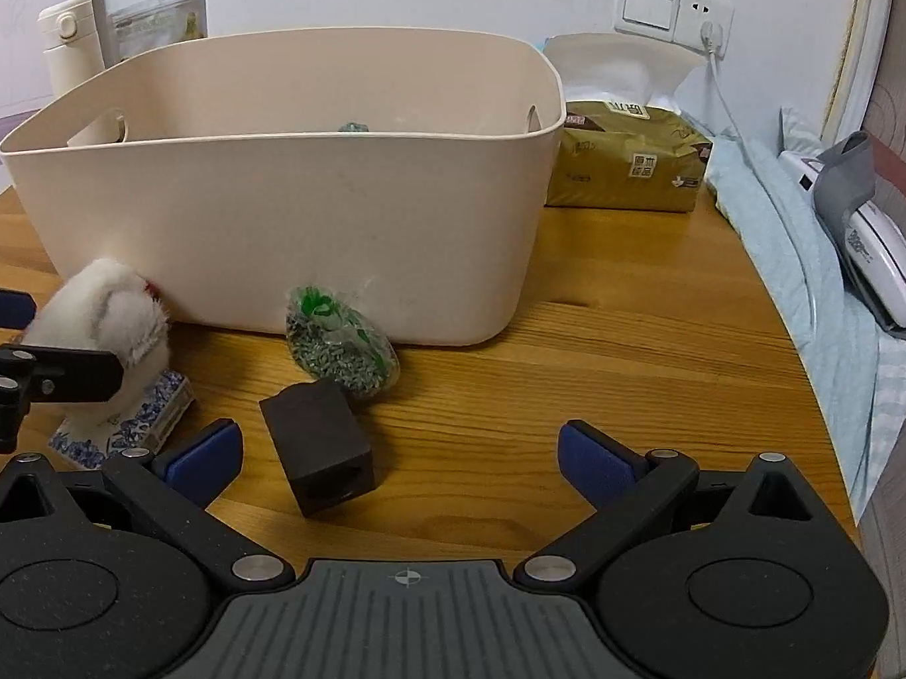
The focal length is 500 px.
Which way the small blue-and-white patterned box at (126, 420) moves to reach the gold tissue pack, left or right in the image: right.
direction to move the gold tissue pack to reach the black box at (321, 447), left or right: left
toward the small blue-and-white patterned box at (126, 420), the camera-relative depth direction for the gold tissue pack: closer
